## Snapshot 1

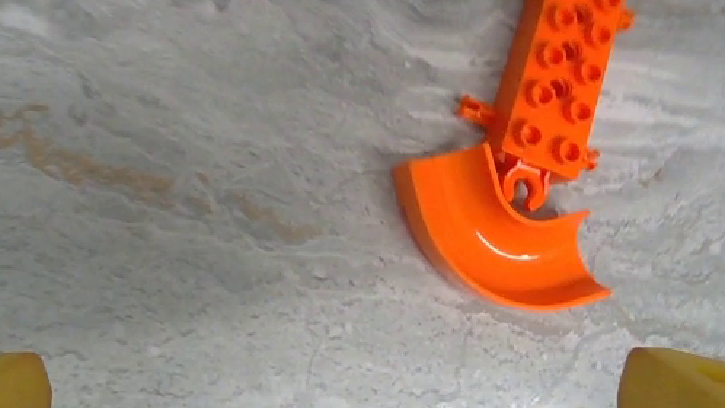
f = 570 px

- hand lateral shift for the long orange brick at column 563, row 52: Right: 8.5cm.
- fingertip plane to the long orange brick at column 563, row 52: 13.8cm.
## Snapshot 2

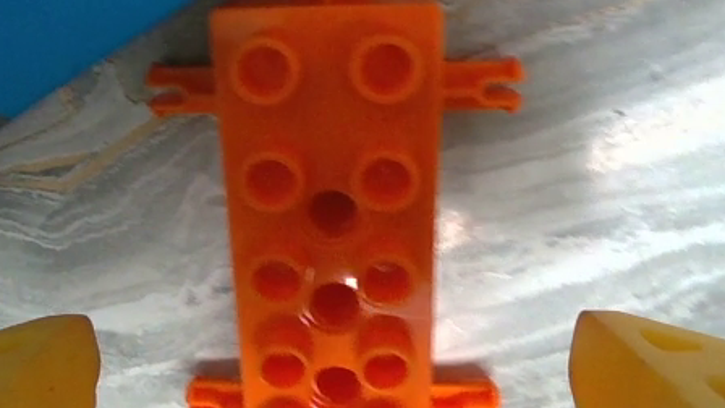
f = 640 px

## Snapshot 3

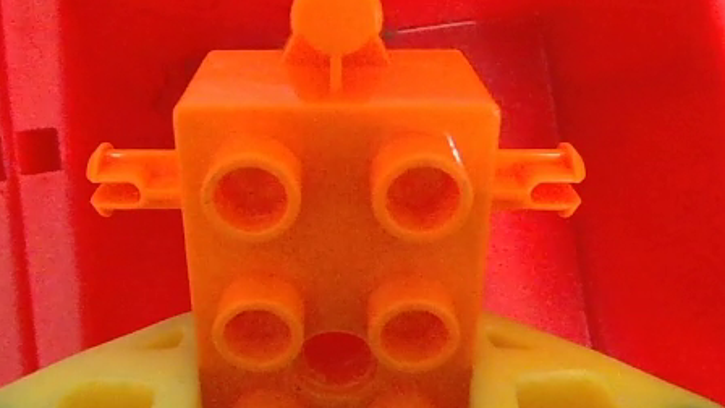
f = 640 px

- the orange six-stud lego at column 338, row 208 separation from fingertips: 3.6cm.
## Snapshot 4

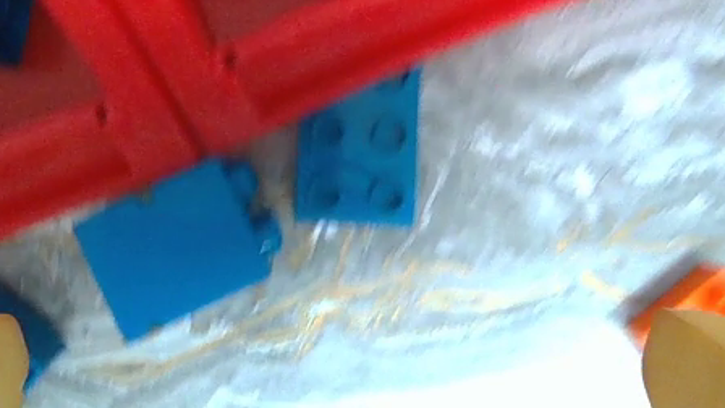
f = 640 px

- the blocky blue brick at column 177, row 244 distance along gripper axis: 5.3cm.
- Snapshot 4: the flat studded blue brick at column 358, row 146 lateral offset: Right: 0.7cm.
